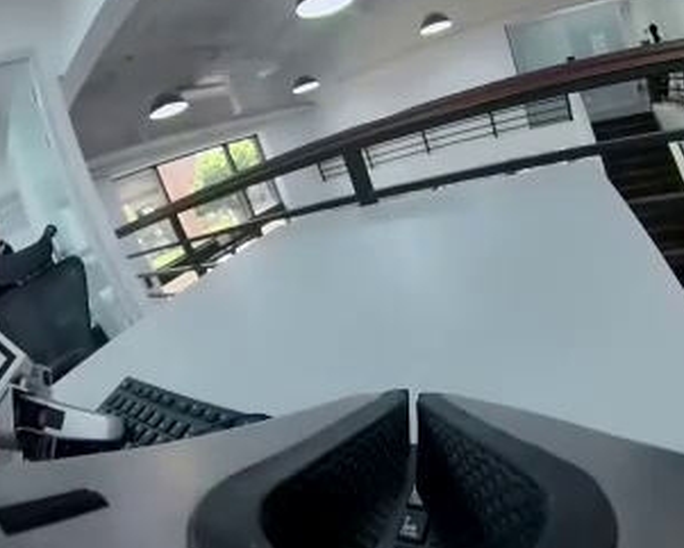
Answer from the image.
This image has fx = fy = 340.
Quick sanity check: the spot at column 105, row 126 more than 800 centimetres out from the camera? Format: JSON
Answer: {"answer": false}
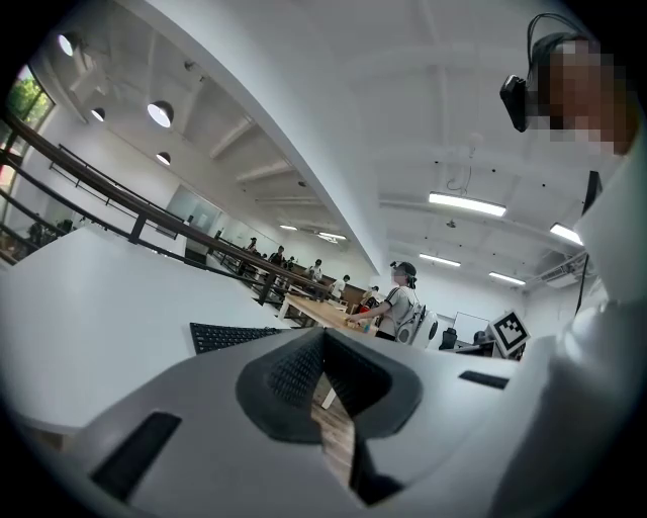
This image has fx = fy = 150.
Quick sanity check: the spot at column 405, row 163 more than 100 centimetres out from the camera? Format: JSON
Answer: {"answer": true}
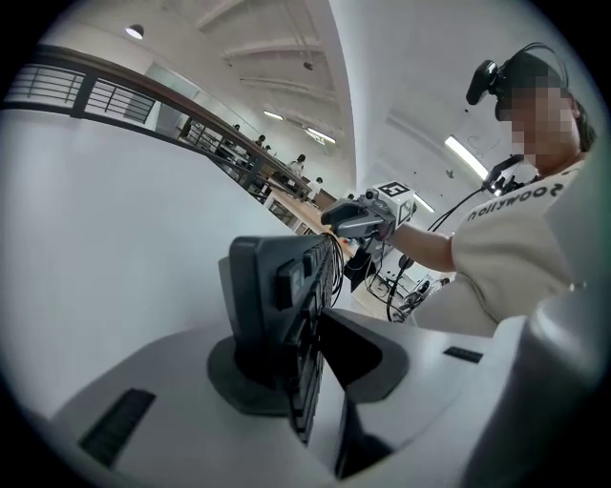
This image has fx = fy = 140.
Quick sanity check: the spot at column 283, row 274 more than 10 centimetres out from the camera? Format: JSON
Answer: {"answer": false}
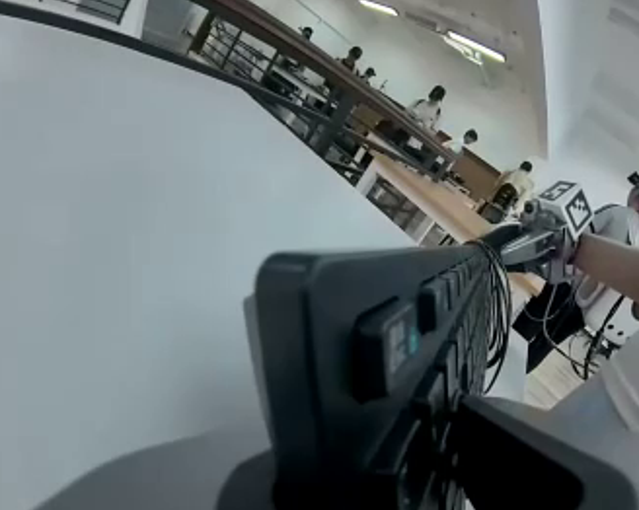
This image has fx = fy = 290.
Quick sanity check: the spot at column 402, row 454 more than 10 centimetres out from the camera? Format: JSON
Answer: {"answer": false}
